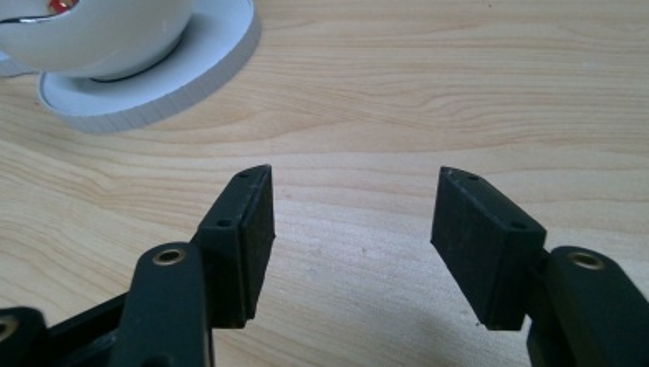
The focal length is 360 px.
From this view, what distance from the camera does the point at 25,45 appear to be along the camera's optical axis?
0.635ft

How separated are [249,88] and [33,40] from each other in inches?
4.52

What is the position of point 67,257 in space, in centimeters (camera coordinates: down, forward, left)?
(3.6, 17.7, 12.7)

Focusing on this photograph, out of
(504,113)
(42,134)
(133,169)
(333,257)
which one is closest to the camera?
(333,257)

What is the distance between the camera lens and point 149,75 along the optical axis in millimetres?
237

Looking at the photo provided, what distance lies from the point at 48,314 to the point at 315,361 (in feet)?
0.404

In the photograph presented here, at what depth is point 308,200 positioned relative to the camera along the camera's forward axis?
0.169 meters

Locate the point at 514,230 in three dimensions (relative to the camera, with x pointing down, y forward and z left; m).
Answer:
(0.009, 0.070, -0.037)

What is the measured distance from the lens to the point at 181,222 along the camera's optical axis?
17.6cm

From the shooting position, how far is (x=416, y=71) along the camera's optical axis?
8.22 inches

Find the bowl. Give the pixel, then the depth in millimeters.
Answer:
(91, 23), 188 millimeters

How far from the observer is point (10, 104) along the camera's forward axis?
0.280 meters

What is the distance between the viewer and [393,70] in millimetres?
214

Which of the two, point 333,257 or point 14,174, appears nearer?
point 333,257

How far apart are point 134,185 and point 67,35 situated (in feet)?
0.284

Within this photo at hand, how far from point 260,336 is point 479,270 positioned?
0.089m

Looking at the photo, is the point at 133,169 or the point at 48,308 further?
the point at 133,169

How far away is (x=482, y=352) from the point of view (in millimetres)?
119
